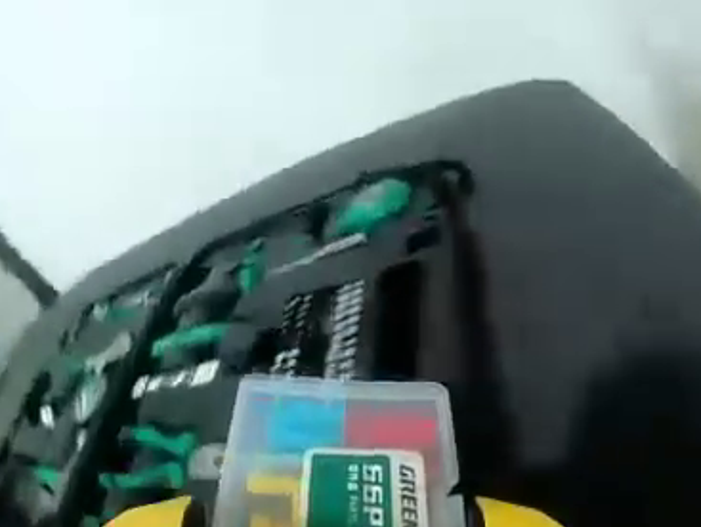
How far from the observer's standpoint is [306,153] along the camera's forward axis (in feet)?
2.02

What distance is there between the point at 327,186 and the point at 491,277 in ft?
0.92

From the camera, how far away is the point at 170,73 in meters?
0.54

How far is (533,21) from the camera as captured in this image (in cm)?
43.9

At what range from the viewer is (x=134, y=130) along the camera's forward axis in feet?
1.97

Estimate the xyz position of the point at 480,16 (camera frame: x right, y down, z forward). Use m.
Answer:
(0.173, -0.339, 0.451)

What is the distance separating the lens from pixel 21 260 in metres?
0.84

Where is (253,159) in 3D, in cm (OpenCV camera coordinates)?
(-15.6, -17.2, 63.1)

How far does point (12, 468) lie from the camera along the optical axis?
0.29 meters

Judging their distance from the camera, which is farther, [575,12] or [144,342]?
[575,12]

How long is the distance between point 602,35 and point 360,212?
0.47 meters

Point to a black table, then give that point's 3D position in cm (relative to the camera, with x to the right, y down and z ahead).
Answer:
[631, 359], at (12.8, 3.9, 14.7)

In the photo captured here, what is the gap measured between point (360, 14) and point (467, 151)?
274 mm

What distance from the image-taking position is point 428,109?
20.52 inches

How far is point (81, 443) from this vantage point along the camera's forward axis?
259 mm

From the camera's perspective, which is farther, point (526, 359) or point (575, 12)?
point (575, 12)

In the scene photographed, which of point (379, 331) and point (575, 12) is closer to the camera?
point (379, 331)

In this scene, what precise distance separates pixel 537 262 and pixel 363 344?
0.11 m

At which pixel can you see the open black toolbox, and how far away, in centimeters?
(392, 312), 22.4 centimeters
